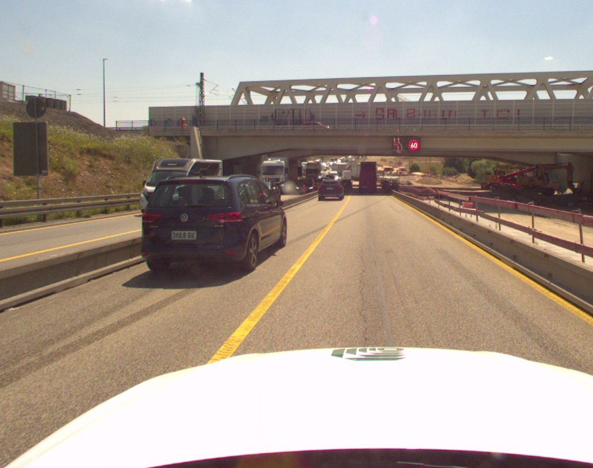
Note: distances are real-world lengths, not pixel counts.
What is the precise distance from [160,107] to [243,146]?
79.0ft

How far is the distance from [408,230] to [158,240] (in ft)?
28.4

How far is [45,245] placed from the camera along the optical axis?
12224 mm

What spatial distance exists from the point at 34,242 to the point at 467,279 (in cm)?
1127

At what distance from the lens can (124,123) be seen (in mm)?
56032

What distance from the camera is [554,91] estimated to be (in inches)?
1924

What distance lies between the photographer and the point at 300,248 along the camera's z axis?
33.7ft

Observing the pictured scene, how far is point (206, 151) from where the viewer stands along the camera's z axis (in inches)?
2076

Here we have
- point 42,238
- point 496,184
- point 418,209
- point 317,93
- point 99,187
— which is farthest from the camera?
point 317,93

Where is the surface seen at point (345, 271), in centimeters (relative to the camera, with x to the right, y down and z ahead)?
(88, 61, 753)

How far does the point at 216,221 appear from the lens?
6651mm

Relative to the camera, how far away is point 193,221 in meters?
6.55

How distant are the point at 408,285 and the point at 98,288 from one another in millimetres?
4445

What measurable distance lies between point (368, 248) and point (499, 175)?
6410 cm

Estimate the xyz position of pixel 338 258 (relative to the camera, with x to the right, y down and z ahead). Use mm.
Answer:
(890, 469, 8870)

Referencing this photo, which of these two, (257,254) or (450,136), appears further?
(450,136)

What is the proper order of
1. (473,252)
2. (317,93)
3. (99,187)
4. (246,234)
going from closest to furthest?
(246,234)
(473,252)
(99,187)
(317,93)

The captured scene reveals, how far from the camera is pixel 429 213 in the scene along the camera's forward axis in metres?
17.8

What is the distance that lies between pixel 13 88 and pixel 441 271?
191ft

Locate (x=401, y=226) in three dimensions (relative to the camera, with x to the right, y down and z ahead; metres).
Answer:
(3.54, -0.23, 14.44)

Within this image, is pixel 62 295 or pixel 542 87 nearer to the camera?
pixel 62 295

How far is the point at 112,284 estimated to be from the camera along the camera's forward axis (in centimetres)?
739
